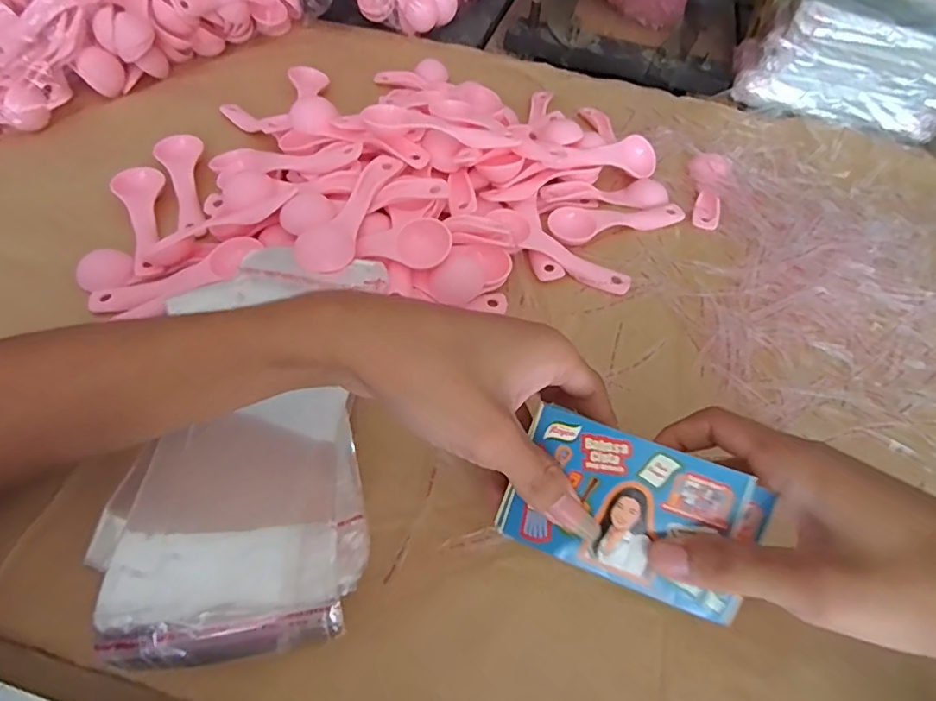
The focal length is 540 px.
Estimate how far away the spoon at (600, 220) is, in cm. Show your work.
Edge pixels: (547, 223), (684, 218)
Real size across the view: about 10.4 cm
Size in pixels = sqrt((684 - 547)^2 + (223 - 218)^2) = 137 px
Depth = focal length * real size / size in pixels = 540 * 10.4 / 137 = 41.0 cm
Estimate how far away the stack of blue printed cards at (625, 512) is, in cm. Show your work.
Edge pixels: (497, 510), (740, 600)
Real size across the view: about 11.1 cm
Size in pixels = sqrt((740 - 497)^2 + (600 - 510)^2) = 259 px
Depth = focal length * real size / size in pixels = 540 * 11.1 / 259 = 23.1 cm
